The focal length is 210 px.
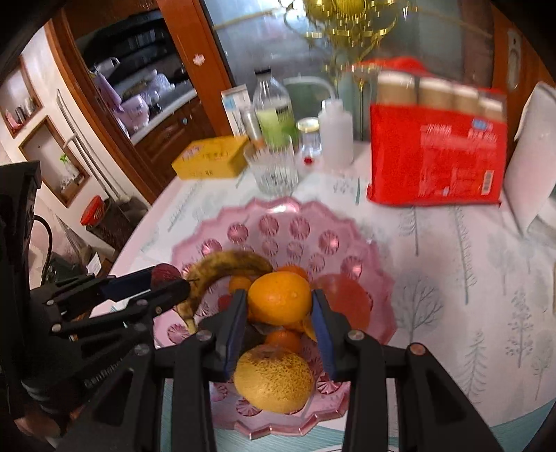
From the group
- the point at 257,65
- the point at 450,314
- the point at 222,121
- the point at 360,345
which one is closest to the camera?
the point at 360,345

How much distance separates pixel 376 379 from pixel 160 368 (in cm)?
7.6

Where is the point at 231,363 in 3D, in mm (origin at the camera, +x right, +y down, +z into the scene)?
(-18, 47, 70)

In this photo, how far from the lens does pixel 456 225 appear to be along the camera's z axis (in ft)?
0.849

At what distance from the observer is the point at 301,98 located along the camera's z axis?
0.367 meters

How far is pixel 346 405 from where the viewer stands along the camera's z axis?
0.420 ft

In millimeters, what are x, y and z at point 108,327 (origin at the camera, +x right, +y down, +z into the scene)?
(-93, 48, 80)

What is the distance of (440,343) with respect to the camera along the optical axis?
182 mm

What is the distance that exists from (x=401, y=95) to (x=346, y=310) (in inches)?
10.56

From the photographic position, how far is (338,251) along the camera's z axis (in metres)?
0.240

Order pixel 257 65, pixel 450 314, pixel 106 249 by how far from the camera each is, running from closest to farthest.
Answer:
pixel 450 314 → pixel 257 65 → pixel 106 249

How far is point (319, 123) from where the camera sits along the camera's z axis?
33.1 cm

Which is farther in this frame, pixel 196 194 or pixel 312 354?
pixel 196 194

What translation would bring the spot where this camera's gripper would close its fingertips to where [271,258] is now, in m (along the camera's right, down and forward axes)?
(-0.011, -0.011, 0.159)

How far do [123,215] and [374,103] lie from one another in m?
1.478

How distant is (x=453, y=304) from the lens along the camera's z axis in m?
0.201

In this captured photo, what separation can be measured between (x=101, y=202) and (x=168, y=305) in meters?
1.298

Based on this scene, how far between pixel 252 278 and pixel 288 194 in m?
0.175

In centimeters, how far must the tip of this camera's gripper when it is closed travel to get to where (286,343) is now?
10.1

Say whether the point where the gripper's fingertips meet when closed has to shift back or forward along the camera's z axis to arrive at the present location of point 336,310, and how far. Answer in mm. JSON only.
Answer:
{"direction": "forward", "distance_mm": 34}

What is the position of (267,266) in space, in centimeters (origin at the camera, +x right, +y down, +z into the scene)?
(-1.4, 3.3, 26.6)

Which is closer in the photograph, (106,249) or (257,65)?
(257,65)

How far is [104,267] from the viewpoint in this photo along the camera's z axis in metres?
1.000

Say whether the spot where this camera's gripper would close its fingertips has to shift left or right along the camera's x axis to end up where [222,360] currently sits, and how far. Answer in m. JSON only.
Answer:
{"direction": "left", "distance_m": 0.022}

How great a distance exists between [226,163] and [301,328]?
338mm

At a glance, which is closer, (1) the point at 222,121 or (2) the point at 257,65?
(2) the point at 257,65

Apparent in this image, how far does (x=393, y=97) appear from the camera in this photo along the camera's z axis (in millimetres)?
200
